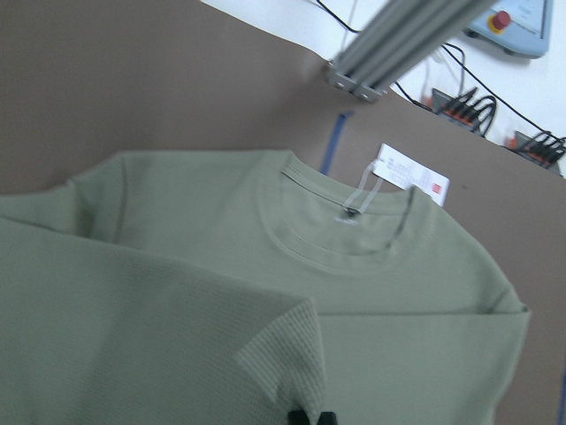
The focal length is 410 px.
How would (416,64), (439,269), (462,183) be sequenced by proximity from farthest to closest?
(462,183) > (439,269) > (416,64)

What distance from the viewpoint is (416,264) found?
47.1 cm

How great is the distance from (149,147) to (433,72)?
0.485m

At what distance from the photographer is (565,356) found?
1.715ft

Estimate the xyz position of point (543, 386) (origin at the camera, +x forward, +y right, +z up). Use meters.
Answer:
(0.502, 0.319, -0.211)

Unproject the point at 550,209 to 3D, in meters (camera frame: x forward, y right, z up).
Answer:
(0.560, 0.364, 0.008)

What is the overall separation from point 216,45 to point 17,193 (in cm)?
24.0

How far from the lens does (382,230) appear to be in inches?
18.25

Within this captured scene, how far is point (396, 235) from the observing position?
0.469 metres

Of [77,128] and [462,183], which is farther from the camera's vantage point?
[462,183]

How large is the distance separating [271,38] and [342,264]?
26.2cm

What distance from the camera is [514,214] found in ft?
1.758

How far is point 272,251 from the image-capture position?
41.6cm

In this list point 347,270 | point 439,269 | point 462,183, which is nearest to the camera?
point 347,270

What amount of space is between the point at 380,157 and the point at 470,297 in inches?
7.82

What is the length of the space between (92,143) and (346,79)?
10.56 inches

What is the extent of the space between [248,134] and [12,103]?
21.3 centimetres

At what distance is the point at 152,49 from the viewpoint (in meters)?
0.412

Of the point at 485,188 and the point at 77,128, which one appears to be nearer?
the point at 77,128

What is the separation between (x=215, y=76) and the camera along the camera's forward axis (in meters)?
0.429

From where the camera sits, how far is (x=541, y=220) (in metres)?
0.551

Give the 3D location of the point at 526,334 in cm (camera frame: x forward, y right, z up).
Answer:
(50.8, 30.1, -14.8)
